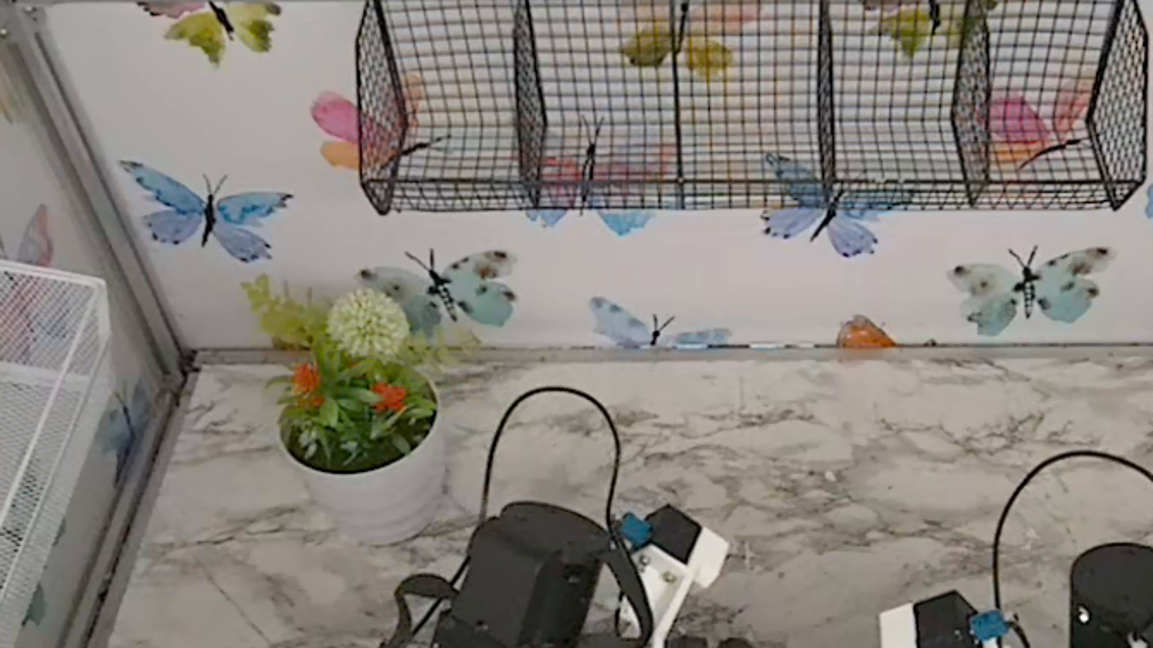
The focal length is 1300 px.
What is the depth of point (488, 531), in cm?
61.6
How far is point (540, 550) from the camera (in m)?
0.609
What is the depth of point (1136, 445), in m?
1.174
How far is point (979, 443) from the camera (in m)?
1.173
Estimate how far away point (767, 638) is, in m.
1.036
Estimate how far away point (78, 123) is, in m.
1.060
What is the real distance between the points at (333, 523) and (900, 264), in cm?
55.6
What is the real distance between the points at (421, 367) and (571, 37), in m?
0.288
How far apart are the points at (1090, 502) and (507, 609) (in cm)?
67.2
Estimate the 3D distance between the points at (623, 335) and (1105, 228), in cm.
46.1
